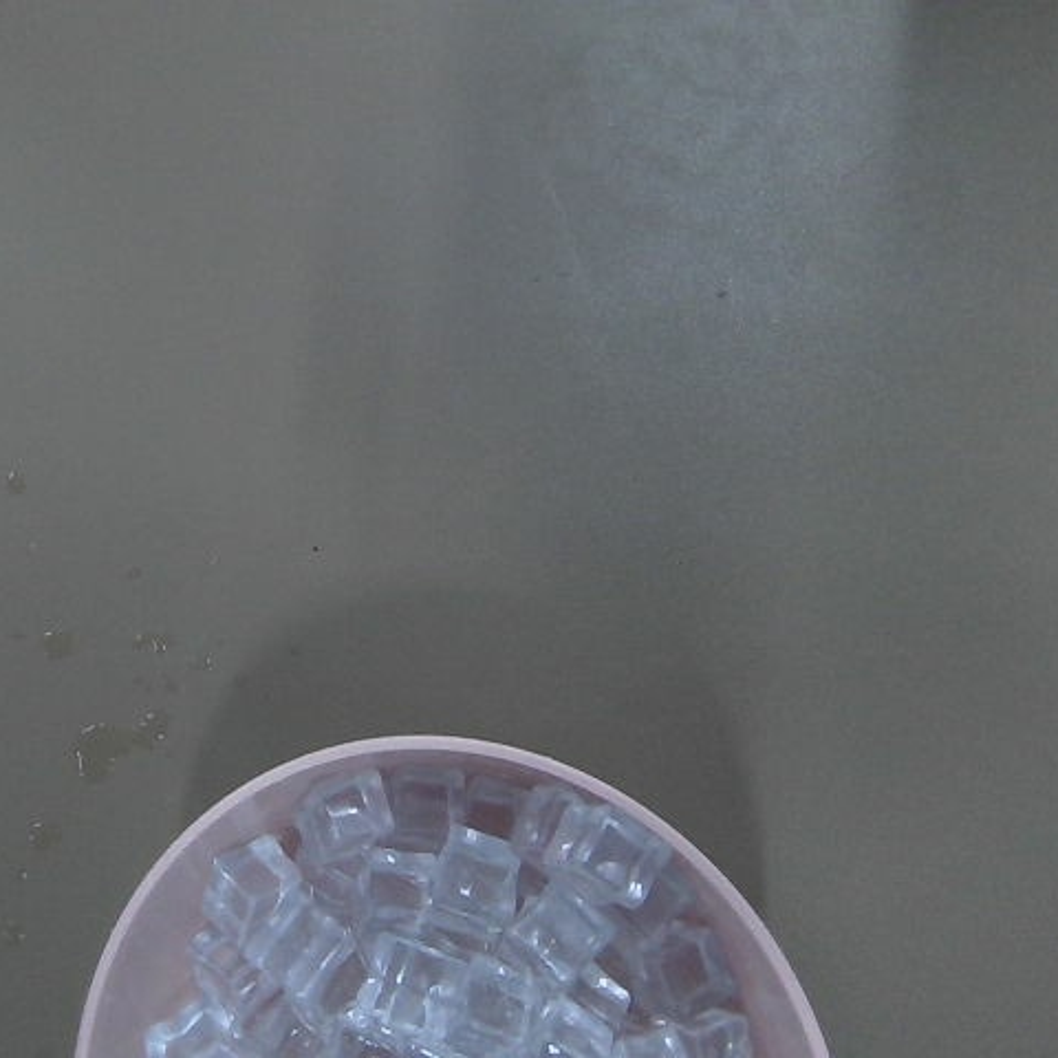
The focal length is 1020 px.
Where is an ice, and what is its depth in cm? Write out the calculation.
Location: (426, 794)
Edges: (393, 810), (461, 810)
Apparent span = 461 - 393 = 68 px
Physical span ≈ 2.1 cm
Depth = focal length × physical span / apparent span = 1020 × 2.1 / 68 = 31.5 cm
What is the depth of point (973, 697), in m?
0.33
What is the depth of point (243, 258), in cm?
40.9
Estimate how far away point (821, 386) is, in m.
0.35
